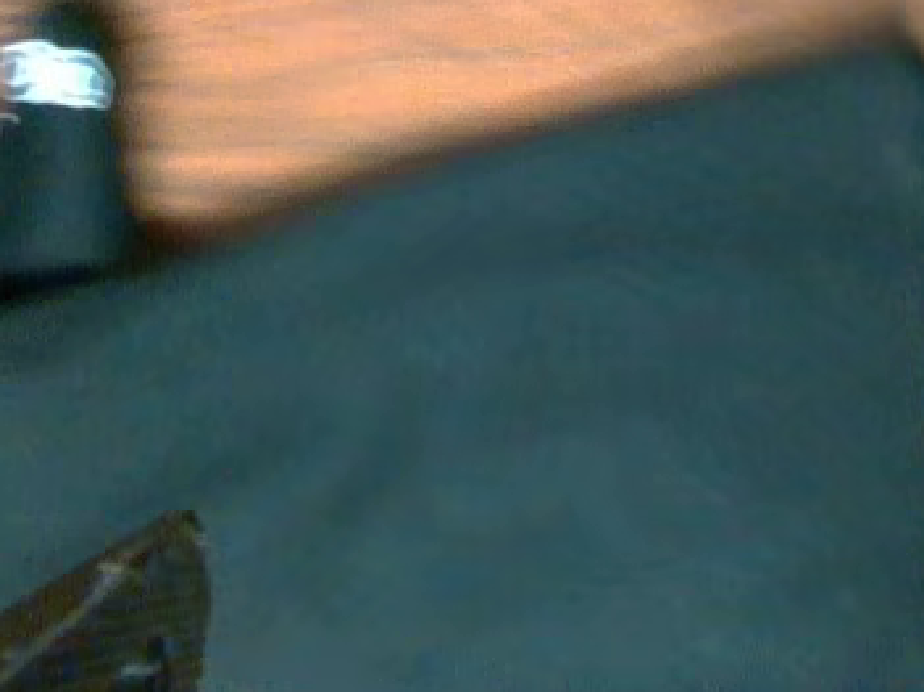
Which gripper-frame move puts the fingers right at the logo seen at (56, 74) in cm?
About 16.2 centimeters left, 1.4 centimeters up and 19.8 centimeters forward.

how far do I still have to push forward to be even with the black fabric seen at (572, 409)
[cm]
The black fabric seen at (572, 409) is 14.0 centimeters ahead.

Are the gripper and the black fabric seen at (572, 409) aligned to within 3 centimeters?
no

